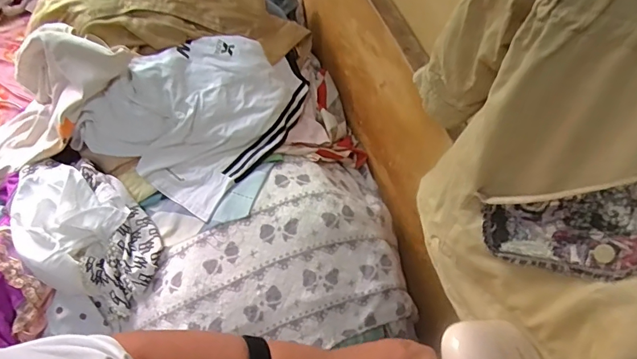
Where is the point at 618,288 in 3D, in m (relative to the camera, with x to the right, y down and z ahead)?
(0.251, 0.093, 0.392)

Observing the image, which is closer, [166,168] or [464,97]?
[464,97]

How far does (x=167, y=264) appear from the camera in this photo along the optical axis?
71.4 centimetres

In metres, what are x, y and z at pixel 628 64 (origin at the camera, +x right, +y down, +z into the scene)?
(0.241, -0.090, 0.372)

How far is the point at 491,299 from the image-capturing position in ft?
1.629

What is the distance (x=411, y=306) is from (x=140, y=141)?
58.6cm

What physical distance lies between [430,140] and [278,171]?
10.74 inches

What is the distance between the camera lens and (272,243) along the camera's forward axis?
2.323ft

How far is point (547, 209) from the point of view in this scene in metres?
0.434

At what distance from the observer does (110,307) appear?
0.712 meters

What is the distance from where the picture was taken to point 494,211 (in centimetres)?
46.7

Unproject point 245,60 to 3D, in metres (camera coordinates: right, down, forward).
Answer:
(-0.146, -0.233, 0.822)

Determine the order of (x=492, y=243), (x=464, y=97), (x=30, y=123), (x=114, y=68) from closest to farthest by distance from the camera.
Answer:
(x=492, y=243)
(x=464, y=97)
(x=114, y=68)
(x=30, y=123)

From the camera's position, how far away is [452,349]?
402 millimetres

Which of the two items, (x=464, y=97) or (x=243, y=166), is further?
(x=243, y=166)

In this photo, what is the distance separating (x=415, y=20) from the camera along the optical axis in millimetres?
758

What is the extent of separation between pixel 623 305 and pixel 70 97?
83.5 cm

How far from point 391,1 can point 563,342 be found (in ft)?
1.976

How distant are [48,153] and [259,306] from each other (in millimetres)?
492

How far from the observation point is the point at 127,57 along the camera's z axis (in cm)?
72.4

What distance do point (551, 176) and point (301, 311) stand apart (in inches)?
16.33

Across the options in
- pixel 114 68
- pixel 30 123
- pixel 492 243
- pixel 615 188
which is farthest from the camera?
pixel 30 123

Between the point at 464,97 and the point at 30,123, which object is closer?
the point at 464,97
